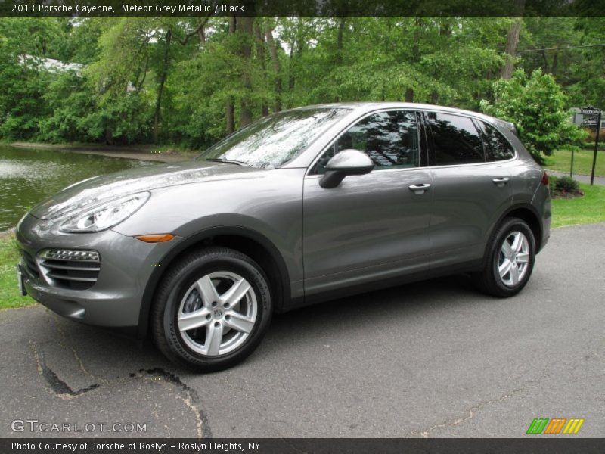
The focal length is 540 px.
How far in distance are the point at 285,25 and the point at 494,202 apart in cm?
1720

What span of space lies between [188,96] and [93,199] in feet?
54.0

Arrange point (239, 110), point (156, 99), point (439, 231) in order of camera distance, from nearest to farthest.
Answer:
1. point (439, 231)
2. point (239, 110)
3. point (156, 99)

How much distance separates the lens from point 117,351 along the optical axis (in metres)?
3.64

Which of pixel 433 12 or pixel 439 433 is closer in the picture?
pixel 439 433

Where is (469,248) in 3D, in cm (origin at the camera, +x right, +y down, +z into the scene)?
(145, 19, 468)

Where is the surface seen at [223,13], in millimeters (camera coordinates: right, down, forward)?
(-2794, -7526, 18984)

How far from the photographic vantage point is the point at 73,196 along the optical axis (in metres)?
3.53

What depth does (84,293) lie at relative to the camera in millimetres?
3053

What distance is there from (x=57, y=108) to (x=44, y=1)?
1645 centimetres

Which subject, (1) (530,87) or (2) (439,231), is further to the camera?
(1) (530,87)

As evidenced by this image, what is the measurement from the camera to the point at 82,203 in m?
3.33

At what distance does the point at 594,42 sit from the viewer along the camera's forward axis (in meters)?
27.3

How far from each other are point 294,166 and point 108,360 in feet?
5.88

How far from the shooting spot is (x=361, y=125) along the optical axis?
4102 millimetres

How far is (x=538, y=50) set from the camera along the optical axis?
41.8 metres

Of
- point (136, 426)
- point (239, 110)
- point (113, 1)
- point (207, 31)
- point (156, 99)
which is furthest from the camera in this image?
point (156, 99)

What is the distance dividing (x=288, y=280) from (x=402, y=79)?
36.5 feet

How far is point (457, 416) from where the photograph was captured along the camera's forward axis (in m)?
2.97

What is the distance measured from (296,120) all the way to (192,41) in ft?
109

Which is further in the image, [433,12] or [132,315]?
[433,12]

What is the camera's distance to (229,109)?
25062 millimetres

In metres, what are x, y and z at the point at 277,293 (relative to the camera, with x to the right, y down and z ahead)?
(-0.17, 0.46, 3.66)
